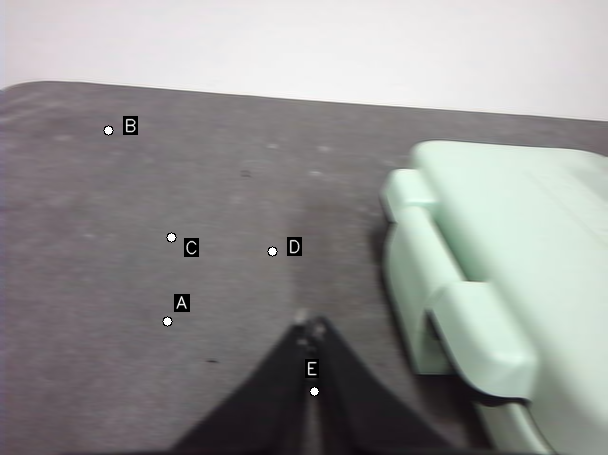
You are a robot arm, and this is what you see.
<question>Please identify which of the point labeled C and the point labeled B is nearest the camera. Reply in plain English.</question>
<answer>The point labeled C is closer to the camera.</answer>
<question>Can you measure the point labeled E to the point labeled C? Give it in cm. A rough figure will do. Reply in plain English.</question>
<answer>It's about 18 centimetres.</answer>
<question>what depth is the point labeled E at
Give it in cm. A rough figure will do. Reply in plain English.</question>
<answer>Estimated at 23 centimetres.</answer>
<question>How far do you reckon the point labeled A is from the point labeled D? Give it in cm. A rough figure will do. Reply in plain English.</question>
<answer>Around 10 centimetres.</answer>
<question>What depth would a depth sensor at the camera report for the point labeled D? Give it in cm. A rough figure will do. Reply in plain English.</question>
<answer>Somewhere near 34 centimetres.</answer>
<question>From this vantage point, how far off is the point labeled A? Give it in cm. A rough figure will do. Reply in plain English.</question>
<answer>Looks like 27 centimetres.</answer>
